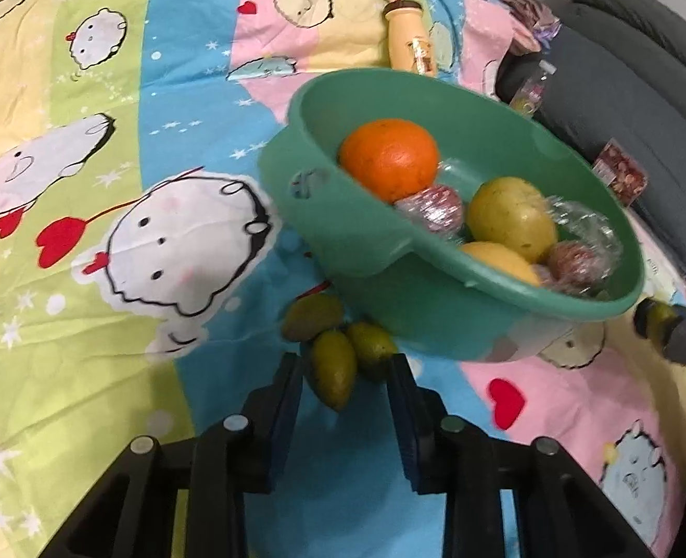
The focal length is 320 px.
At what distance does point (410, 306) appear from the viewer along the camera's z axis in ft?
0.360

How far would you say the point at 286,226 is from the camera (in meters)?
0.175

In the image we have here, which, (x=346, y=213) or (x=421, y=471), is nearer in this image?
(x=421, y=471)

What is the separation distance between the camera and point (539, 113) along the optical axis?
0.588 metres

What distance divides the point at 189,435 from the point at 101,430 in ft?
0.134

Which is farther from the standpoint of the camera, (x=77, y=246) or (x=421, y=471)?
(x=77, y=246)

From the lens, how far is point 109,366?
10.8cm

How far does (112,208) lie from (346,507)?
0.207m

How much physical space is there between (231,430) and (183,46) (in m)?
0.424

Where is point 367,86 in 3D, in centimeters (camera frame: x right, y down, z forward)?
(1.6, -12.8, 18.5)

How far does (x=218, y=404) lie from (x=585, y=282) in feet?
0.578

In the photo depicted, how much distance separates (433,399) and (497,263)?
65 millimetres

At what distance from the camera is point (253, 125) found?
0.241m

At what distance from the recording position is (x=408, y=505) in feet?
0.327

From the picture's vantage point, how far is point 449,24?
1.507ft

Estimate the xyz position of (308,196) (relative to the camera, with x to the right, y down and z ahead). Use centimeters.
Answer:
(-1.0, -2.5, 9.3)

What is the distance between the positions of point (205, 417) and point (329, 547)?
0.069m

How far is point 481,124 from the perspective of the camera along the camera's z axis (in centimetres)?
21.5

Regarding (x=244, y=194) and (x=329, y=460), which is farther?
(x=244, y=194)

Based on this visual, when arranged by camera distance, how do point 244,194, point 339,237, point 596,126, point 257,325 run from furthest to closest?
point 596,126 > point 244,194 > point 257,325 > point 339,237

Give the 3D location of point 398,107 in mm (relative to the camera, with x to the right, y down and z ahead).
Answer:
(40, -125, 206)

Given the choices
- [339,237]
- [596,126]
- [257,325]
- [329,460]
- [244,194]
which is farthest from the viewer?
[596,126]

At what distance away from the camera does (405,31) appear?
0.363 m
